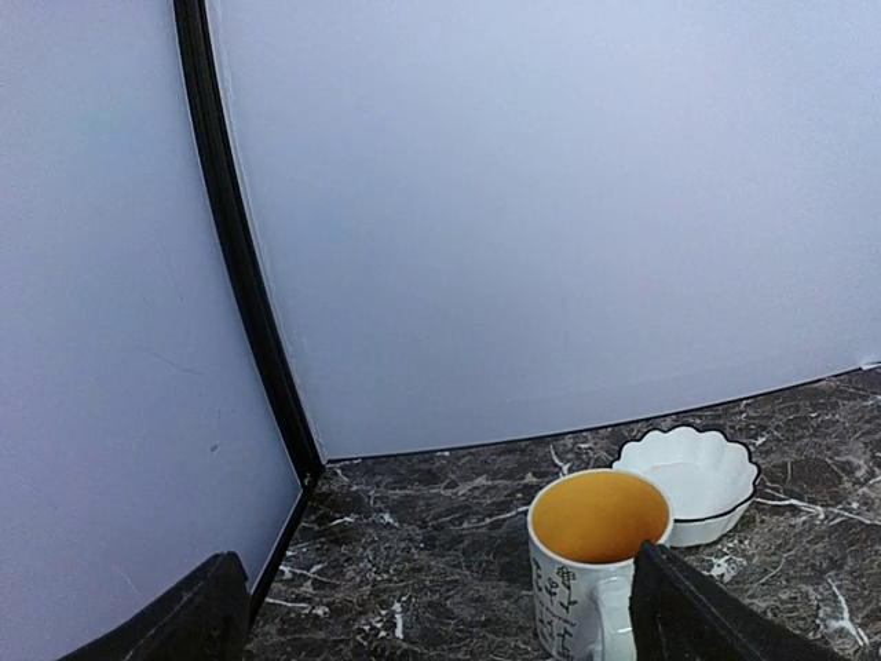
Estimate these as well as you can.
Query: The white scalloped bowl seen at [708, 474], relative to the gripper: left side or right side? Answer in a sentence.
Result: With the gripper as reference, the white scalloped bowl seen at [708, 474] sits to the right.
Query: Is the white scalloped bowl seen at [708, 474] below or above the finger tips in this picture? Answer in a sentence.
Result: In the picture, the white scalloped bowl seen at [708, 474] is above the finger tips.
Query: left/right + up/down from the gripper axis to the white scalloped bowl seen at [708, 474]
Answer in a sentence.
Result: The in-plane displacement from the gripper axis to the white scalloped bowl seen at [708, 474] amounts to 10.3 inches to the right and 7.6 inches down.
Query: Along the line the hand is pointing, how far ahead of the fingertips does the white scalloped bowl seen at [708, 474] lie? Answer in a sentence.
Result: Along where the gripper points, the separation between its tips and the white scalloped bowl seen at [708, 474] is 9.3 inches.
